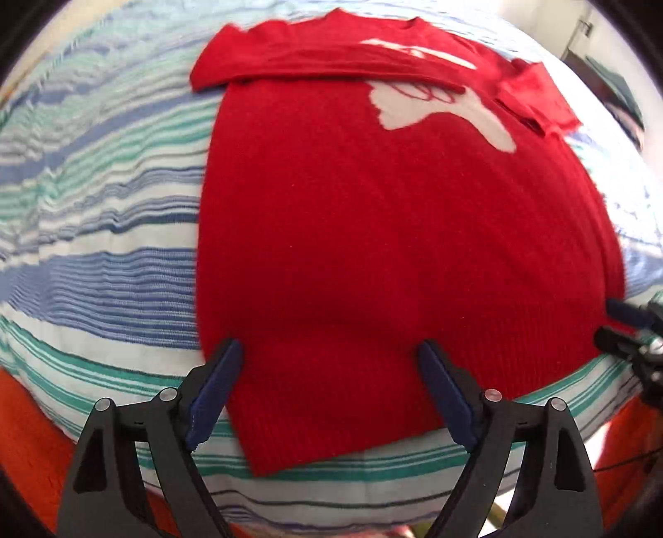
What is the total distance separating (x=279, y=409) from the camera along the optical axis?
0.095 m

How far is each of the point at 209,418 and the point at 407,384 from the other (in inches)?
3.17

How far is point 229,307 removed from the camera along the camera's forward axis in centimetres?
10.7

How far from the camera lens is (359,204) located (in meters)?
0.124

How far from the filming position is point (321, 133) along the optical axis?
141 millimetres

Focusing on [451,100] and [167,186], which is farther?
[451,100]

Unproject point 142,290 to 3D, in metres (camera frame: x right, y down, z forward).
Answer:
(-0.099, 0.009, 0.108)

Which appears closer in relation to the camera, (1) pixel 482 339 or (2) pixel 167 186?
(1) pixel 482 339

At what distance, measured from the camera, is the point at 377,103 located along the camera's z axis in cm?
15.6

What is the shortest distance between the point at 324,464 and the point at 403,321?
0.073m

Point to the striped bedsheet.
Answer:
(103,248)

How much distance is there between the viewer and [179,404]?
63 millimetres

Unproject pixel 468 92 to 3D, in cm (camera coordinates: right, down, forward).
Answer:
(13.2, -17.1, 17.0)

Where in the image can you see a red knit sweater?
(373, 231)

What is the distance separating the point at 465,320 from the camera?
0.108 metres

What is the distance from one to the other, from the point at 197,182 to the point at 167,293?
0.227ft

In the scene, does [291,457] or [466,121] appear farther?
[466,121]

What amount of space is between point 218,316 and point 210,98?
0.188 metres

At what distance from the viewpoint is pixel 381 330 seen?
106 millimetres
